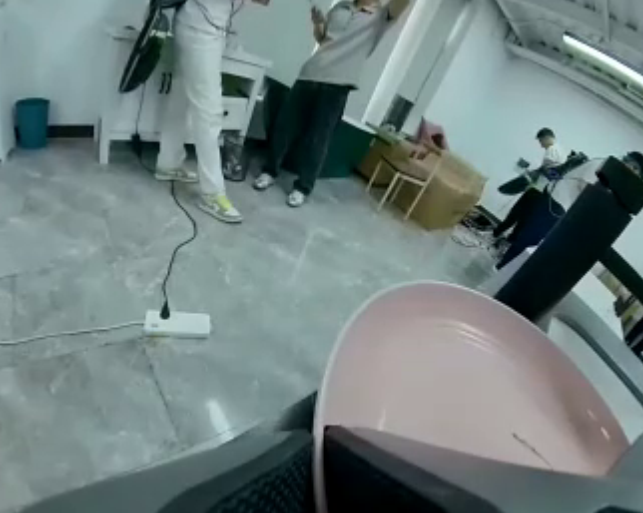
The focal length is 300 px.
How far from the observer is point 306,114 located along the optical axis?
6.030 ft

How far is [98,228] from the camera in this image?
3.739ft

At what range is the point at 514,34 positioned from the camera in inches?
139.96

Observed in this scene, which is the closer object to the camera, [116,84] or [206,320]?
[206,320]

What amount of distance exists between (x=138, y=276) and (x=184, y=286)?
18.5 centimetres

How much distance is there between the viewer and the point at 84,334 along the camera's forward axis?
781mm

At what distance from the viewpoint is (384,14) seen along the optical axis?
1.454m

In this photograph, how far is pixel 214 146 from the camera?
1452mm

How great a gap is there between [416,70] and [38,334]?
4257mm

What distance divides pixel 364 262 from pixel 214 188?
95.6 centimetres

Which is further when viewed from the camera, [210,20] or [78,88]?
[78,88]

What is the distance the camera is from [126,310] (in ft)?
3.007

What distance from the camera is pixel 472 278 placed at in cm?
235.6

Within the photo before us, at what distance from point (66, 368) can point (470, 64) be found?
16.675 ft

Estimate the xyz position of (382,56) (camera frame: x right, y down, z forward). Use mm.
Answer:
(663, -2165, 2955)

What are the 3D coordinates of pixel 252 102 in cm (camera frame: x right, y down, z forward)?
(-46.0, -105.9, 193.3)

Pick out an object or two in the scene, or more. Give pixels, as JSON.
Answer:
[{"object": "pink plate", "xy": [468, 380]}]
